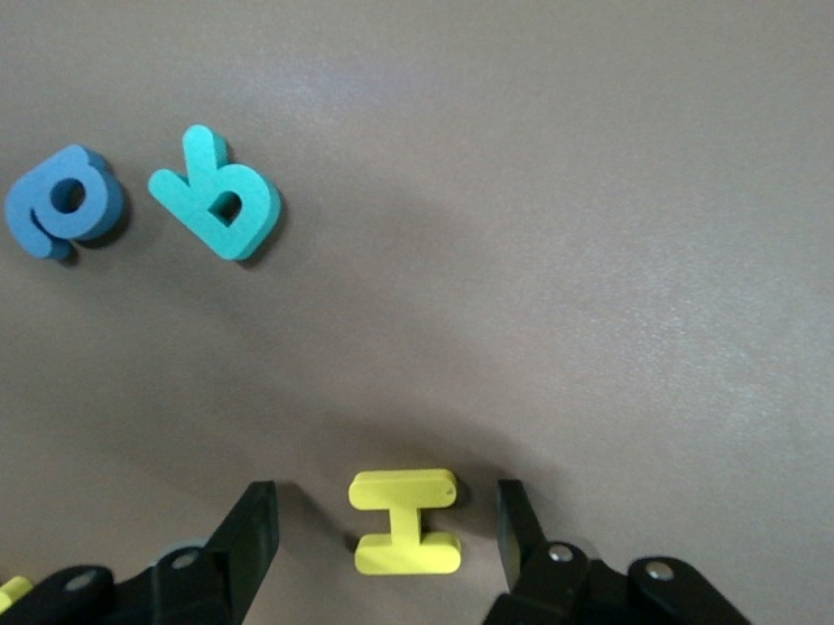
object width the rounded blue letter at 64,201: 3.4 centimetres
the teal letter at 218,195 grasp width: 3.0 centimetres
